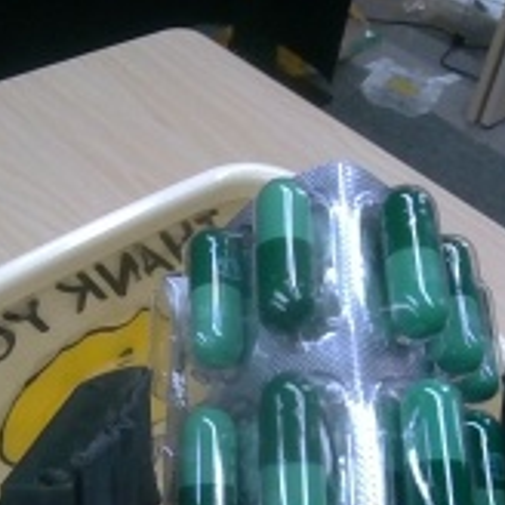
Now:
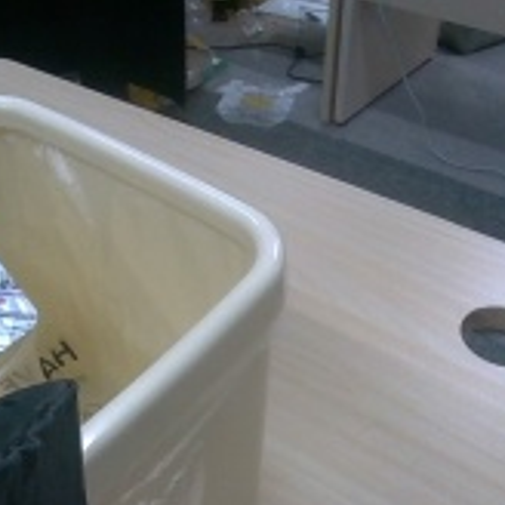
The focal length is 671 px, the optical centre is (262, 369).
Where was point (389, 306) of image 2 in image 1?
out of view
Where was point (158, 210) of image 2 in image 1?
hidden
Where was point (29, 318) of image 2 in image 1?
hidden
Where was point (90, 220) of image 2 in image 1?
hidden
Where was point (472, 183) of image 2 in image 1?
out of view
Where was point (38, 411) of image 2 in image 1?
on the gripper
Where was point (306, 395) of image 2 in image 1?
out of view
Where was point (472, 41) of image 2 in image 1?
out of view
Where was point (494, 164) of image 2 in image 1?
out of view
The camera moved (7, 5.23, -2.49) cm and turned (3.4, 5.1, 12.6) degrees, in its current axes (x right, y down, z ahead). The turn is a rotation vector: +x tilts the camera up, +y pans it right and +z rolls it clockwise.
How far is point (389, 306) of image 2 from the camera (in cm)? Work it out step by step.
In image 1: out of view, so can't triangulate
Estimated depth ~ 40.3 cm
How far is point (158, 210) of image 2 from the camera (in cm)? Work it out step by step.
In image 1: hidden, so can't triangulate
Estimated depth ~ 23.7 cm
